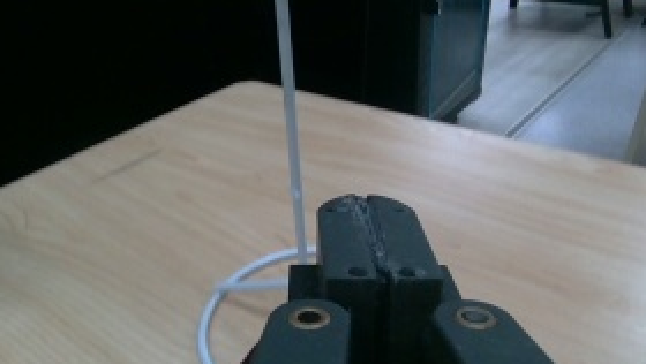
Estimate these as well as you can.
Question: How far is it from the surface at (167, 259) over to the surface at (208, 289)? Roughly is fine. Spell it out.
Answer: Two inches.

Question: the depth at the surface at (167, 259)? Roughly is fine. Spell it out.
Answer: Fourteen inches.

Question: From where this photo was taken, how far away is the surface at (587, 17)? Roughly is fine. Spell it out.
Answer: One hundred twenty-six inches.

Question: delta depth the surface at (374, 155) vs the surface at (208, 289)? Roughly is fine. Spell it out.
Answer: Six inches.

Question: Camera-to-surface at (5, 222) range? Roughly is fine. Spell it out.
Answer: Seventeen inches.

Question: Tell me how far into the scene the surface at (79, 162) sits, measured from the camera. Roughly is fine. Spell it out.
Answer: Twenty inches.

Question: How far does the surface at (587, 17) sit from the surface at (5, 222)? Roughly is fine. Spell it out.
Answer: One hundred forty inches.

